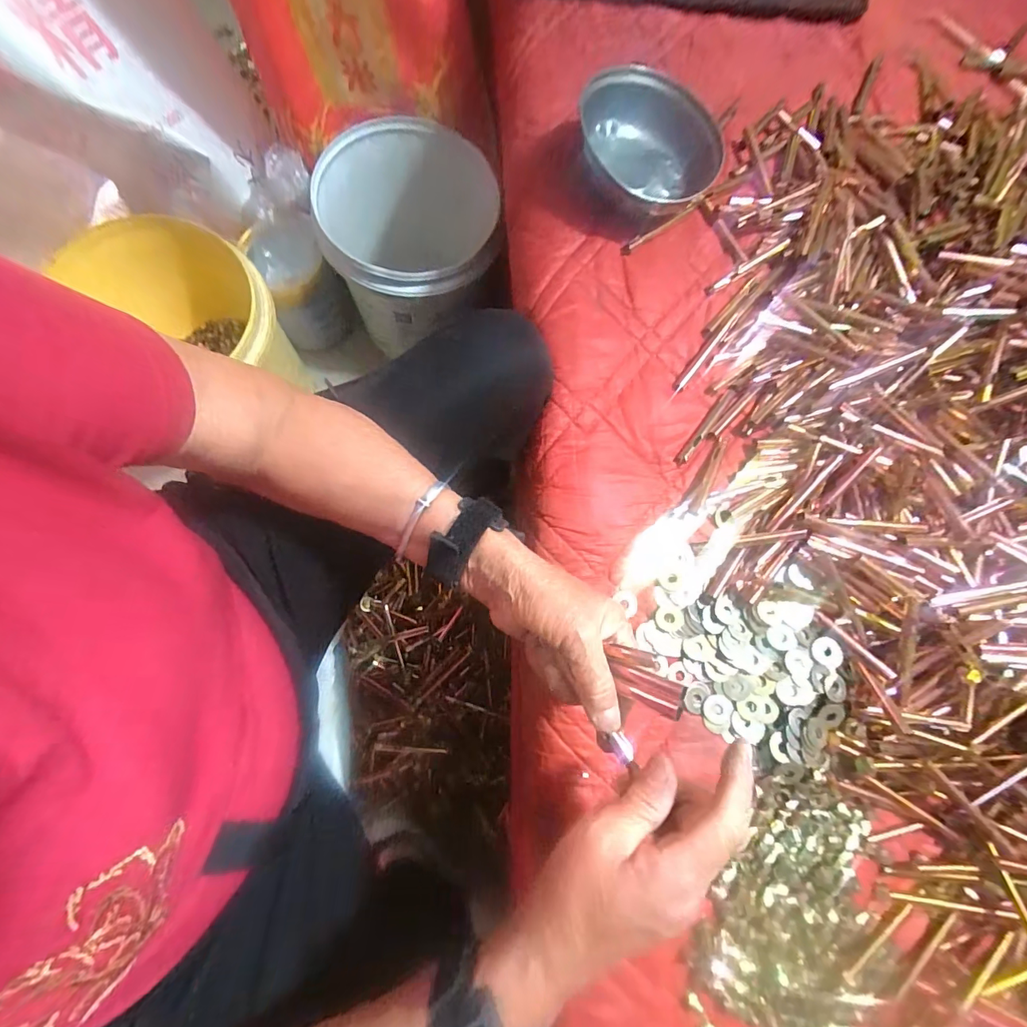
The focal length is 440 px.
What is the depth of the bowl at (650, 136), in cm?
43.5
